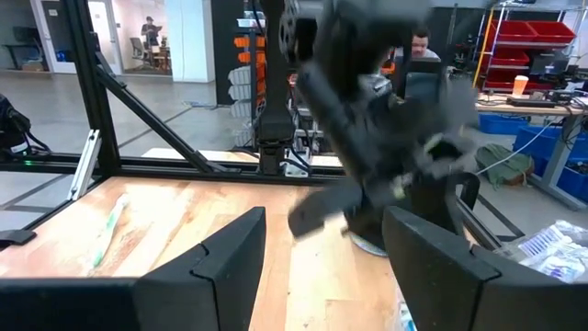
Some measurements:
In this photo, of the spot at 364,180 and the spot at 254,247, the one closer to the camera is the spot at 254,247.
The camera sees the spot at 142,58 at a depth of 486 centimetres.
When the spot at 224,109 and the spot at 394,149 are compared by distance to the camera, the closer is the spot at 394,149.
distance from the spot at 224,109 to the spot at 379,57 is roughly 441 centimetres
